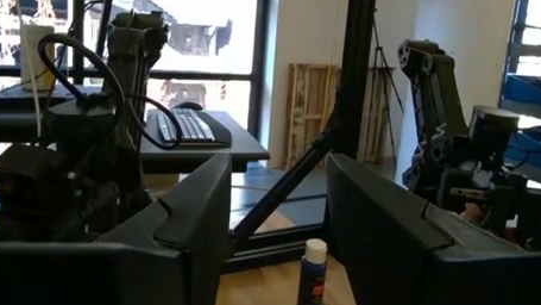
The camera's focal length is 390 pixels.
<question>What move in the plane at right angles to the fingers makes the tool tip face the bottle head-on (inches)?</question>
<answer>3 inches right, then 12 inches down</answer>
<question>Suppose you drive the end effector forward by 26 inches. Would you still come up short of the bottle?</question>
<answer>no</answer>
